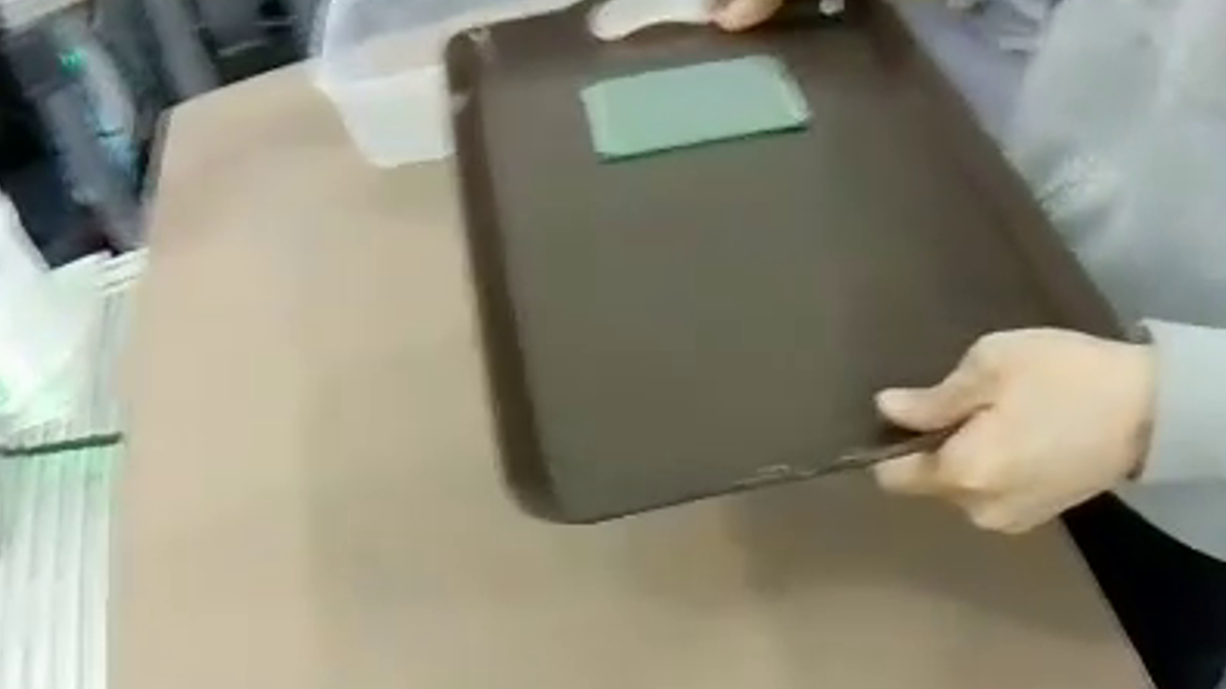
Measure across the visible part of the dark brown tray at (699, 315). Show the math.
Physical size ≈ 28.3 cm
Edge pixels: (473, 277), (1008, 165)
Apparent size = √((1008 − 473)² + (277 − 165)²) = 547 px
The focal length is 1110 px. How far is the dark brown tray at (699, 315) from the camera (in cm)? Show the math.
Distance from the camera = focal length × physical size / apparent size = 1110 × 28.3 / 547 = 57.4 cm
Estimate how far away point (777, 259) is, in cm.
55.4
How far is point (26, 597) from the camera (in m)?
0.824
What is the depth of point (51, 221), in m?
2.120
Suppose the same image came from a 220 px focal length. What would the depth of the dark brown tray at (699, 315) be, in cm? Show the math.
Distance from the camera = focal length × physical size / apparent size = 220 × 28.3 / 547 = 11.4 cm
